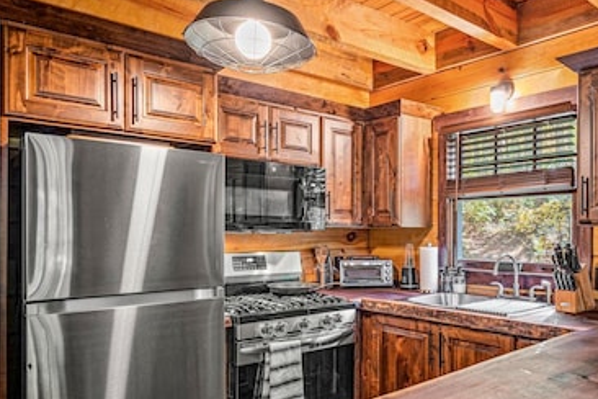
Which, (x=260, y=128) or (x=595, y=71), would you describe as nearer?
(x=595, y=71)

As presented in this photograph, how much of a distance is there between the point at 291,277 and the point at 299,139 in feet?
3.19

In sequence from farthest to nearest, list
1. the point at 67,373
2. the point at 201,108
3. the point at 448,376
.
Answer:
the point at 201,108, the point at 67,373, the point at 448,376

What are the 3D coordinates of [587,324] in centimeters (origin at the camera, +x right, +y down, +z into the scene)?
(134, 58, 216)

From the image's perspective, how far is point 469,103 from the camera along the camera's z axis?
342 centimetres

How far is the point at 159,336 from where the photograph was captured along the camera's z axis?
2.38m

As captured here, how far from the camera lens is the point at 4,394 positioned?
219 centimetres

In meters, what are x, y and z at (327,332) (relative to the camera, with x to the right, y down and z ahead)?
(0.18, 0.80, 3.00)

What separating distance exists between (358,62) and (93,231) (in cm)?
257

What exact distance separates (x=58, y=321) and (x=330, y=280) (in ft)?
6.69

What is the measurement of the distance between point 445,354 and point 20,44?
2409 millimetres

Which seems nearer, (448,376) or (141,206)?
(448,376)

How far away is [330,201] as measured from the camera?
3.62 m

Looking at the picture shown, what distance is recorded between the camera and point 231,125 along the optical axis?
3307 millimetres

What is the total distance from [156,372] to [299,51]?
60.4 inches

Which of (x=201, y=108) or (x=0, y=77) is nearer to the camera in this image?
(x=0, y=77)

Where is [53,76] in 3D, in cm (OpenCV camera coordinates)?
(-101, -51, 240)

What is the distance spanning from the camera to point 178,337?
243 centimetres

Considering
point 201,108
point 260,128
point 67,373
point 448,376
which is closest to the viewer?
point 448,376

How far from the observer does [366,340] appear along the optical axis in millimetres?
3090

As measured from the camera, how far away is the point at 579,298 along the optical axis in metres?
2.40

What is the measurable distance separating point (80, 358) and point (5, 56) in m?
1.25

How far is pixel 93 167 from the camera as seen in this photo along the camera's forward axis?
229 cm
